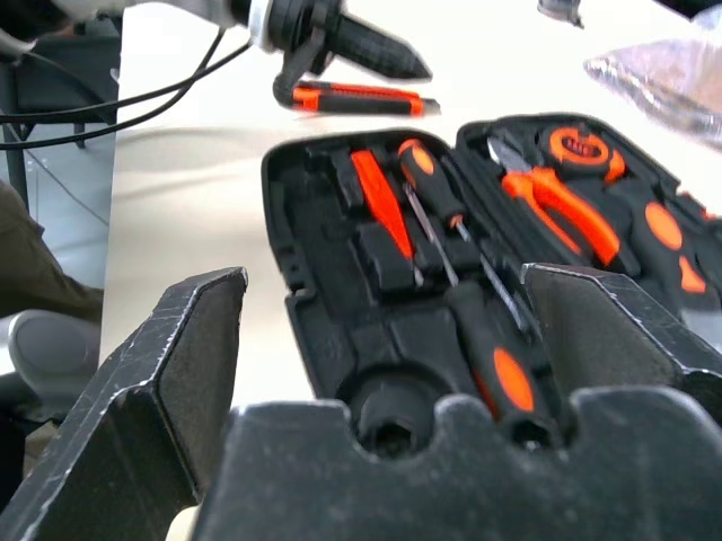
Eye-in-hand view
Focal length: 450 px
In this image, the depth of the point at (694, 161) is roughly 0.404 metres.
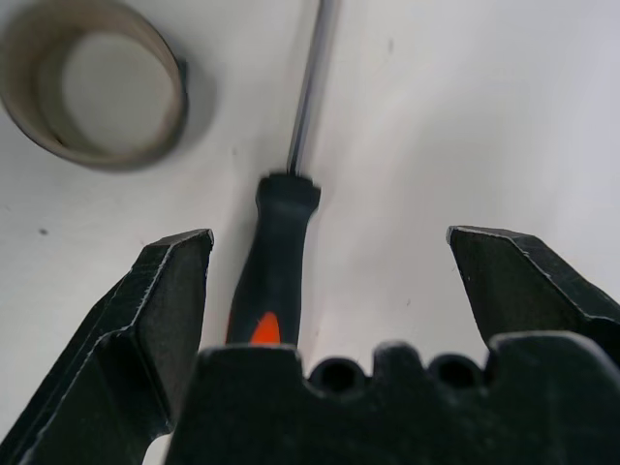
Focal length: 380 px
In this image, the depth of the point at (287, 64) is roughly 0.135 metres.
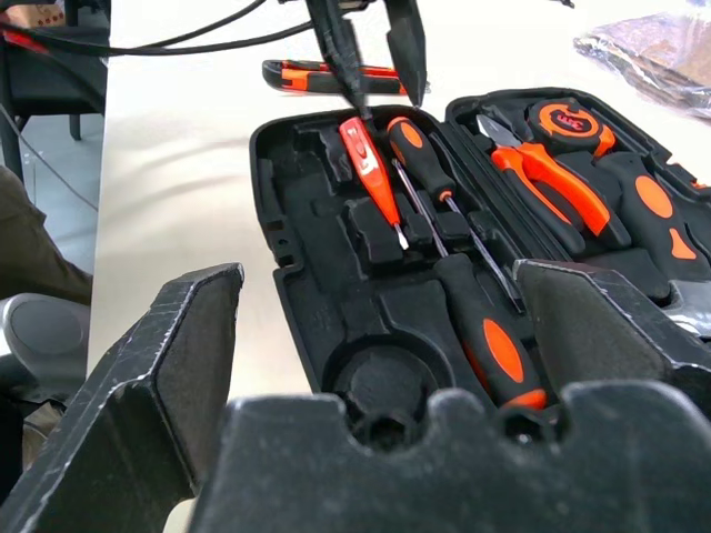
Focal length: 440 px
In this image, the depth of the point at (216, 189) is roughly 0.301 metres.
